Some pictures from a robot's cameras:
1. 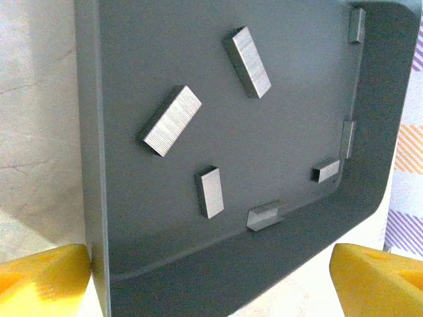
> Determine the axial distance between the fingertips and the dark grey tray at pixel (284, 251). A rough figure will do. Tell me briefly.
5 cm ahead.
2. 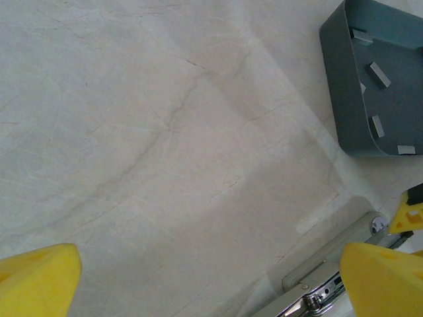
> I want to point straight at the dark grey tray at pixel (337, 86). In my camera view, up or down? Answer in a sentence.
That's a move up.
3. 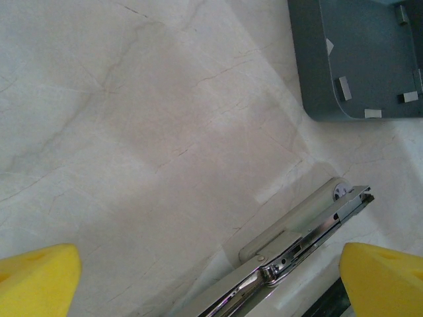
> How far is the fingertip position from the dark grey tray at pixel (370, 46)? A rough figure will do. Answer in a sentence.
The gap is 37 cm.
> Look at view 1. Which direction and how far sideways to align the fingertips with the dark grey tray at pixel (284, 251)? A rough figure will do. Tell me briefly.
Maybe 5 cm to the right.
